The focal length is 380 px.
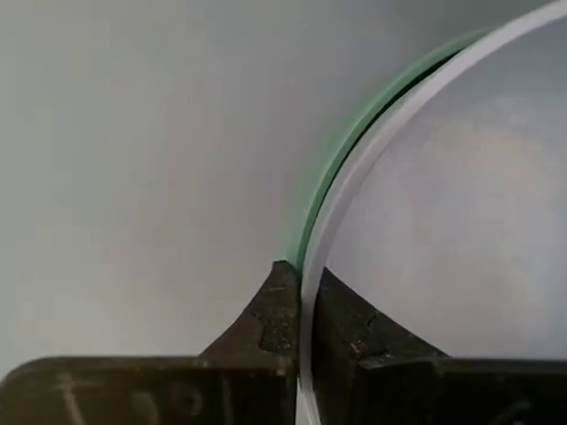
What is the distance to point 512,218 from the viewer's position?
0.132 metres

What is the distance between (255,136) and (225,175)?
0.070ft

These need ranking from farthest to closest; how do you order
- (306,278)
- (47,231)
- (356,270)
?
(47,231) → (356,270) → (306,278)

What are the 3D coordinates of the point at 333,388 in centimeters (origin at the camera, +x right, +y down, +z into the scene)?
(0.9, 3.3, 7.1)

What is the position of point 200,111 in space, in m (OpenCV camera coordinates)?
(-0.034, -0.041, 0.155)

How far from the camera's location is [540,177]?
0.128m

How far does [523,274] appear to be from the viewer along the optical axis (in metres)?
0.137

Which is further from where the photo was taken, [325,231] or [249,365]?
[325,231]

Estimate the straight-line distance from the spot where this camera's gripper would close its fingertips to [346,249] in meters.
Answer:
0.023

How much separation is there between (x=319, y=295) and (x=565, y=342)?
0.370 feet

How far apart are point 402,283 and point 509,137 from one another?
0.057 metres

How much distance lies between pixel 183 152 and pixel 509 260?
0.427ft

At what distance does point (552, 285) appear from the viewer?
0.452 feet

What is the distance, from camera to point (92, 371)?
0.111 ft

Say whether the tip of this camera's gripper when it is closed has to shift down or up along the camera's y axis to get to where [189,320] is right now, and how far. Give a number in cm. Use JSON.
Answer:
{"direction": "down", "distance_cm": 3.4}

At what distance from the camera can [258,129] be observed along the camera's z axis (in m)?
0.155

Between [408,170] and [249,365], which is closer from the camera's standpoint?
[249,365]

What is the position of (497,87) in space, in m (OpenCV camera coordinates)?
(0.062, -0.036, 0.114)

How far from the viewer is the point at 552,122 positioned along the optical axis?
121 millimetres

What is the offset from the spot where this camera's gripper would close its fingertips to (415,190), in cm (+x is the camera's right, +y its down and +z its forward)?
(3.7, -2.6, 1.5)

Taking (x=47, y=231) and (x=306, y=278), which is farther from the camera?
(x=47, y=231)

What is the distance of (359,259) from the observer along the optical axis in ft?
0.414

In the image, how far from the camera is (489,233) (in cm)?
13.3

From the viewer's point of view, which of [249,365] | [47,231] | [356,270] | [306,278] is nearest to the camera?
[249,365]

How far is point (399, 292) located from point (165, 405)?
109 millimetres

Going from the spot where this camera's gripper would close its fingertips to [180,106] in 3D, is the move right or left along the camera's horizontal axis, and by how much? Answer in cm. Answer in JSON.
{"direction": "left", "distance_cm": 4.7}

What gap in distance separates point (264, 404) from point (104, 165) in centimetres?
15.6
